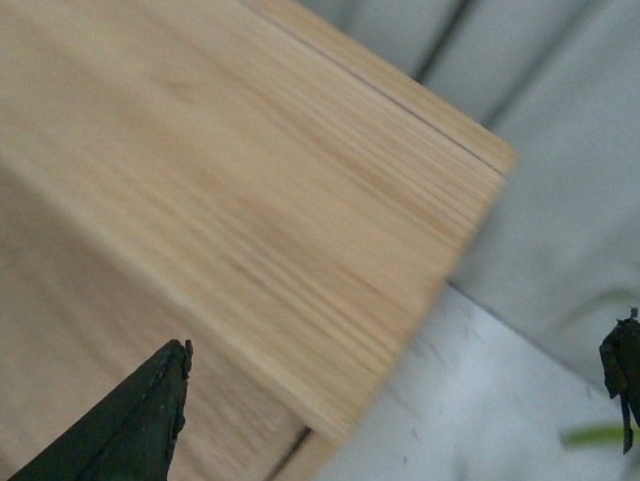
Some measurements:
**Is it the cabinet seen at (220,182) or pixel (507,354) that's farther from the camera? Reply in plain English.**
Probably pixel (507,354).

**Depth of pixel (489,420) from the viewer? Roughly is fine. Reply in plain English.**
Roughly 46 centimetres.

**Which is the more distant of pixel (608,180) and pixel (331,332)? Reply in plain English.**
Pixel (608,180) is further.

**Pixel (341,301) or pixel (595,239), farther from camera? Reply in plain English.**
Pixel (595,239) is the farther one.

